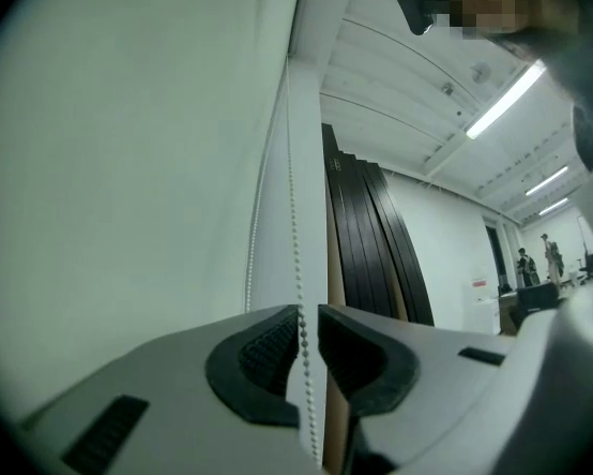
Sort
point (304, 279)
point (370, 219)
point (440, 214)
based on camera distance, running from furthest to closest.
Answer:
point (440, 214) → point (370, 219) → point (304, 279)

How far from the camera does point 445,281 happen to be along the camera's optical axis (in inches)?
65.50

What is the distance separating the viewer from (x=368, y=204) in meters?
0.623

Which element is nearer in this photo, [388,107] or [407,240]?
[407,240]

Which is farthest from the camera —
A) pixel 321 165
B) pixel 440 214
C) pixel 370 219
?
pixel 440 214

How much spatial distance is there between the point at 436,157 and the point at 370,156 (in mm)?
1028

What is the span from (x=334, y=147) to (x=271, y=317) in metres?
0.624

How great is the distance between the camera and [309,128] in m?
0.478

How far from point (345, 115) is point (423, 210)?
177.7cm

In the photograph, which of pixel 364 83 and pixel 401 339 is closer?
pixel 401 339

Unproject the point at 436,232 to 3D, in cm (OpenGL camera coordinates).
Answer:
(206.0, 4.6, -191.5)

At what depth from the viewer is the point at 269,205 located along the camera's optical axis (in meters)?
0.356

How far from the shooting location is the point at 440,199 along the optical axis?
7.185 ft

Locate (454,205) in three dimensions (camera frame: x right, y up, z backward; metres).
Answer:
(2.975, 0.558, -2.229)

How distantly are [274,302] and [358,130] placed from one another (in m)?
2.094

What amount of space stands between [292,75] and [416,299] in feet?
4.104

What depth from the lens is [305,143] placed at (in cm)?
44.6

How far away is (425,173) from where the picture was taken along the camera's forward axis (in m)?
1.981

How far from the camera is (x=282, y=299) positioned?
0.975 ft

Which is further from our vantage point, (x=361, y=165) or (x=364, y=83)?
(x=364, y=83)

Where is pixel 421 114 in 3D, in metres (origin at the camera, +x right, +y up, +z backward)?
(1.413, 1.388, -1.232)

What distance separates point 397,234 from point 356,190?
0.253 m

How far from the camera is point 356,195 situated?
625 millimetres
